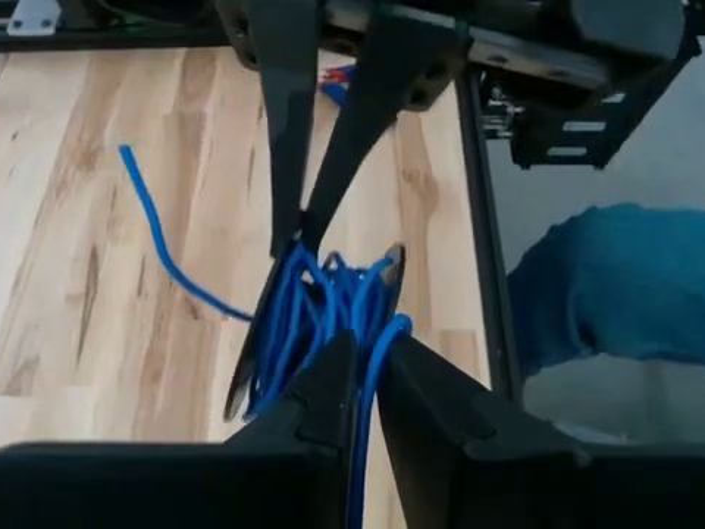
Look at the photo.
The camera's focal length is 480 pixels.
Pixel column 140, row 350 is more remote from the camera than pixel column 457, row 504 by 0.274 m.
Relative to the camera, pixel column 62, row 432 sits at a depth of 0.313 m.
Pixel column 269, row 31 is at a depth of 0.140 m.
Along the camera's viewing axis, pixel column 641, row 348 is 0.500 m out.
